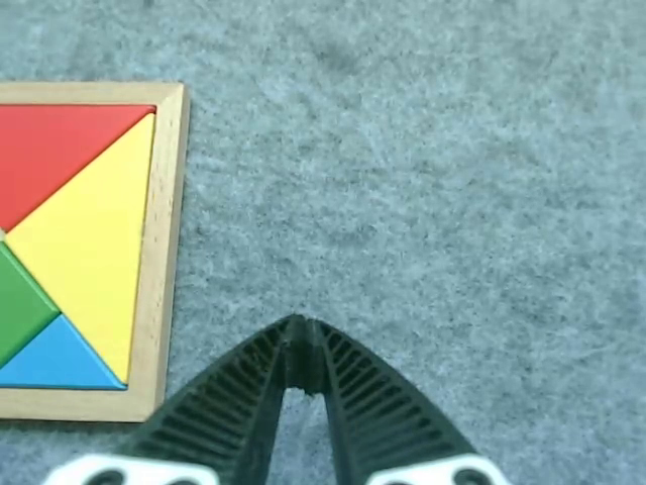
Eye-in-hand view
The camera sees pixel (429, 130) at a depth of 169 mm.
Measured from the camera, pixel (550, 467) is 146 mm away.
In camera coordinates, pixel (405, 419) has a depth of 88 mm.
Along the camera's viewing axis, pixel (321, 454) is 147 mm out.
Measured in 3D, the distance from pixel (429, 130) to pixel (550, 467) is 120 mm.
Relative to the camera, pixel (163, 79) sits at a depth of 177 mm.
